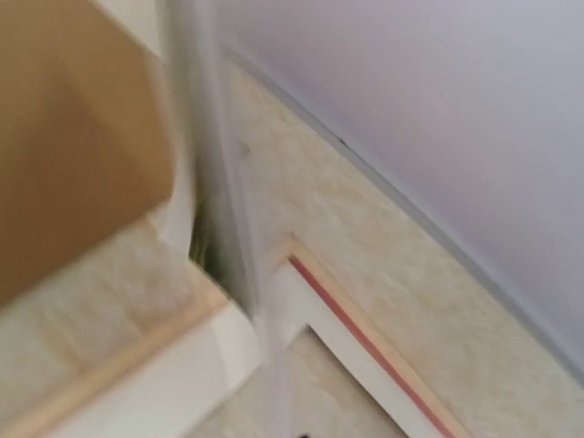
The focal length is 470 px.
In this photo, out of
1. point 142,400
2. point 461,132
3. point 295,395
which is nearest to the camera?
point 142,400

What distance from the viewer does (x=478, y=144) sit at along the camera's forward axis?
434 mm

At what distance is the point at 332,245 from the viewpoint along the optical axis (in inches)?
16.44

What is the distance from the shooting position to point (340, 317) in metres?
0.365

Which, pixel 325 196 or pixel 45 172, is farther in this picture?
pixel 325 196

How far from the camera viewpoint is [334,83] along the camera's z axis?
0.487 meters

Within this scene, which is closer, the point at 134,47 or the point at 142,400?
the point at 142,400

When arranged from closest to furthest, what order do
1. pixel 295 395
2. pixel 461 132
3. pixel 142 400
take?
1. pixel 142 400
2. pixel 295 395
3. pixel 461 132

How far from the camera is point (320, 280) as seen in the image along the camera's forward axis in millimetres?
369

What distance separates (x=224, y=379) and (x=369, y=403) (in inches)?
4.67

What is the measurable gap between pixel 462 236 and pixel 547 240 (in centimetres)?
9.2

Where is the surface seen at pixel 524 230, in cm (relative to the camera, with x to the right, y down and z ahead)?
(24.6, 1.1, 45.2)

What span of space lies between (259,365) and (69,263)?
15.1 cm

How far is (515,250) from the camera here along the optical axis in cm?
47.0

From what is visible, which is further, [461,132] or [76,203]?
[461,132]

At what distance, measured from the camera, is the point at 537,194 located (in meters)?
0.425

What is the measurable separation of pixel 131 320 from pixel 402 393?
217mm

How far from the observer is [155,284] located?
328mm

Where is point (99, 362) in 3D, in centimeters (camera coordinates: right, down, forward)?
(-12.1, 9.2, 28.1)

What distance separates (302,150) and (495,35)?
21.3cm

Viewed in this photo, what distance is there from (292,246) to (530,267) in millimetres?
277

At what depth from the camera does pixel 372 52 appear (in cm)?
44.4

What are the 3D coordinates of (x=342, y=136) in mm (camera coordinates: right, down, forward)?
(61, -92, 509)
